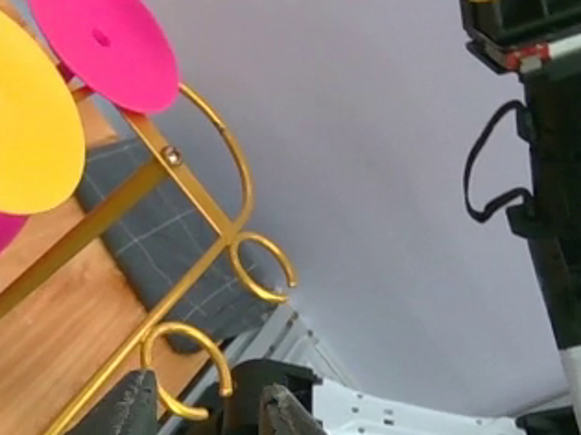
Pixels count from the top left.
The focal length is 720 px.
- Give me the depth of the surface at (320, 11). No need to be exact. Reply in plain English.
- The depth is 78 cm.
- Camera-wise, the surface at (224, 176) or the surface at (565, 58), which is closer? Reply in plain English.
- Closer: the surface at (565, 58)
- From the camera's viewpoint, is the surface at (331, 362) closer in than the surface at (500, 181)? (Y/N)
- N
- Please determine how far apart the surface at (500, 181) and the surface at (331, 362) are. No need to be exact. Reply in plain English.
- I get 31 cm.
- How far back from the lens is the surface at (268, 181)? No need to be exact. Reply in plain English.
- Approximately 87 cm.
- Give me the range from the camera to the surface at (403, 299). No need to be exact. Reply in plain English.
- I'd estimate 86 cm.
